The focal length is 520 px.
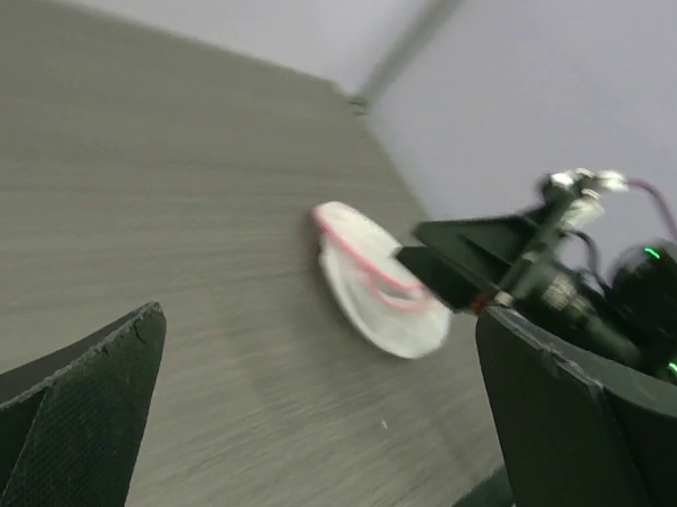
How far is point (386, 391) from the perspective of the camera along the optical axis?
530 mm

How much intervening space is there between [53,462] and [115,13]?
27.82 inches

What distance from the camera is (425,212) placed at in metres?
0.856

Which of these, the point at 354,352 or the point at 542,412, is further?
the point at 354,352

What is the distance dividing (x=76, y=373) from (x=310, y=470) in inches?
14.06

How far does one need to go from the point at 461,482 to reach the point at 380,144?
23.10 inches

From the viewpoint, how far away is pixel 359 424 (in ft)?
1.580

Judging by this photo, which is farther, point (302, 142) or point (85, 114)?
point (302, 142)

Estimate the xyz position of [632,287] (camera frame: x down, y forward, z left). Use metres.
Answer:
(0.026, 0.392, -0.223)

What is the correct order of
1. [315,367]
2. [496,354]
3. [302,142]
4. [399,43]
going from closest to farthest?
[496,354] → [315,367] → [302,142] → [399,43]

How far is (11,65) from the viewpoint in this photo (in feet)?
1.611

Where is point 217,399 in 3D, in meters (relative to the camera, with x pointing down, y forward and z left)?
(0.114, 0.407, 0.095)

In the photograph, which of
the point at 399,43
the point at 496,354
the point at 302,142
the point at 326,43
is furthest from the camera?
the point at 399,43

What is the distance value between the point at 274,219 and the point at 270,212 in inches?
0.39

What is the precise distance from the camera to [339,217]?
63.4 centimetres

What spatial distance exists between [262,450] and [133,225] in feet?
0.740

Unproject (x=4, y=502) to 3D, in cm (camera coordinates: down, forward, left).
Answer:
(3.6, 7.5, 4.9)

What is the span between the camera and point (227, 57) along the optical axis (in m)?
0.768

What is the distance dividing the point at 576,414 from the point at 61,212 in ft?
1.421

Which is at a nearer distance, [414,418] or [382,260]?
[414,418]

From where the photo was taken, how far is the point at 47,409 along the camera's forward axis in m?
0.086

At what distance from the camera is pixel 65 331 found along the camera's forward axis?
36.6 centimetres

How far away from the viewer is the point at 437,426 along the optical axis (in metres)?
0.545
